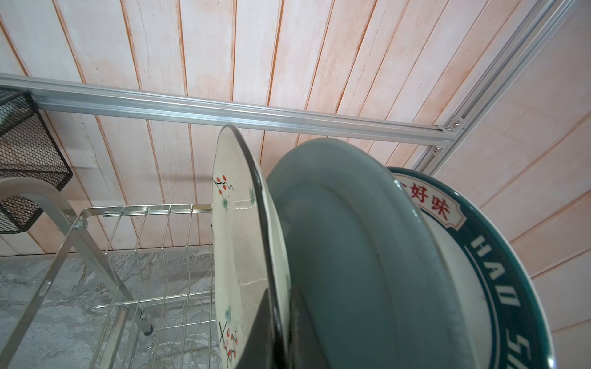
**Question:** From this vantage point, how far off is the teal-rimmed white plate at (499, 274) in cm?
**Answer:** 11.5 cm.

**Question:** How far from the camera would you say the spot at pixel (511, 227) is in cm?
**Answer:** 39.2 cm.

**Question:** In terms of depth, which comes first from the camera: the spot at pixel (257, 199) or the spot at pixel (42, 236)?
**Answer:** The spot at pixel (257, 199).

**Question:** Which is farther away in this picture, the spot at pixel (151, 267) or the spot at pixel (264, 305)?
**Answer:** The spot at pixel (151, 267).

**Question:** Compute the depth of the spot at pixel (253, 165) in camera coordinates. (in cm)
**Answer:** 8.8 cm.

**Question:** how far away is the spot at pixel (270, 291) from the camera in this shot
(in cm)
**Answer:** 7.0 cm.

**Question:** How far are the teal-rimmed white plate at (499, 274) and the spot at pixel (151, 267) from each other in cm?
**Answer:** 60.2 cm.

